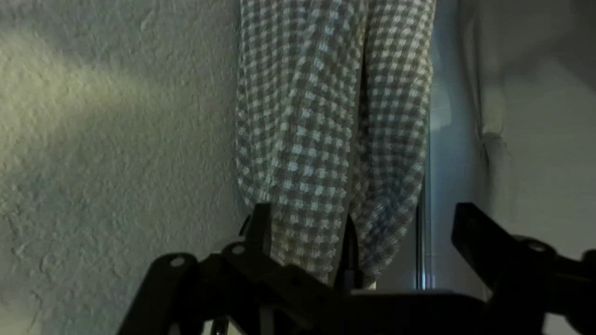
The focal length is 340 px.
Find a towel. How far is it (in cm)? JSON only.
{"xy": [332, 157], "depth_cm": 18.7}
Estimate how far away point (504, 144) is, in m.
0.843
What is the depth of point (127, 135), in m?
0.180
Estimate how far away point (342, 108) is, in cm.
19.4
